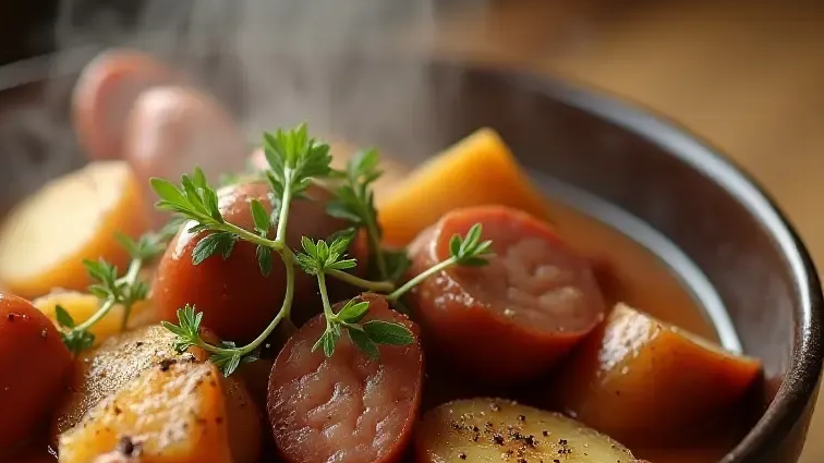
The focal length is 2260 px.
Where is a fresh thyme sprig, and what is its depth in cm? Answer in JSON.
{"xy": [312, 256], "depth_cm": 38.1}
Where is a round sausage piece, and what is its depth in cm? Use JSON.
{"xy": [240, 271], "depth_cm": 38.4}
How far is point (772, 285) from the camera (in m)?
0.42
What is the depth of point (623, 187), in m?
0.48
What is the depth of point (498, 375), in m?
0.40
